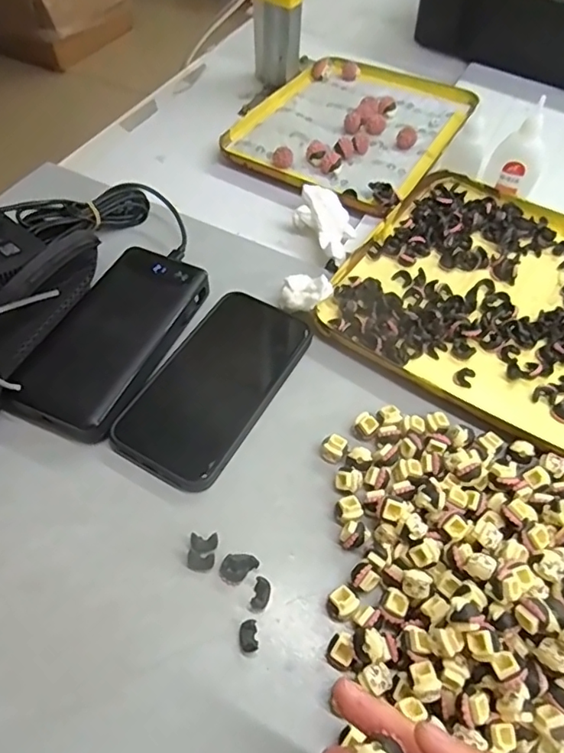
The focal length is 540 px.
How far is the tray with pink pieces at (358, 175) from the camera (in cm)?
58.4
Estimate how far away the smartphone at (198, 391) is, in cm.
37.9
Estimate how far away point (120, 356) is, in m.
0.376
